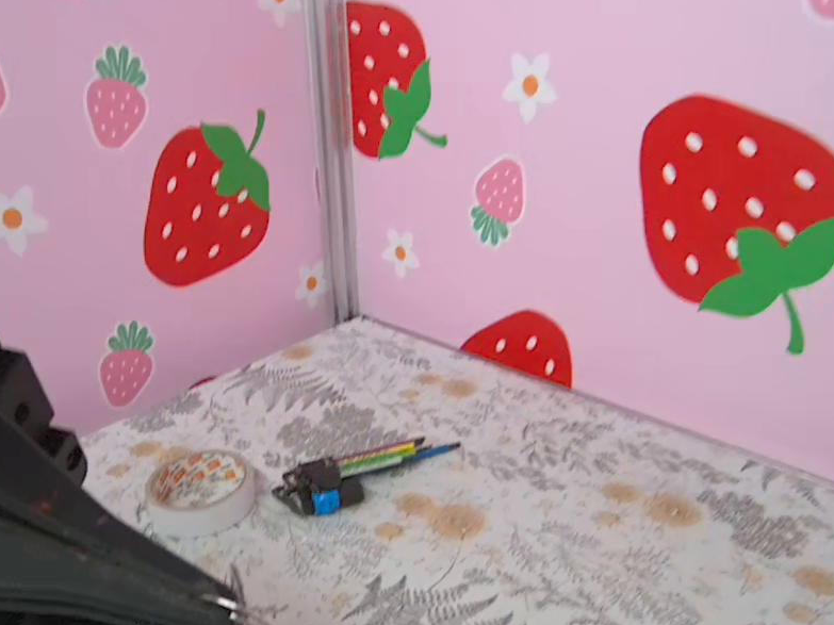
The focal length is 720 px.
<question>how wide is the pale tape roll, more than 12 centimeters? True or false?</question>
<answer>False.</answer>
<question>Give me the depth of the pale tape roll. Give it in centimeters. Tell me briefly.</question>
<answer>From where the picture was taken, the pale tape roll is about 61.6 centimeters away.</answer>
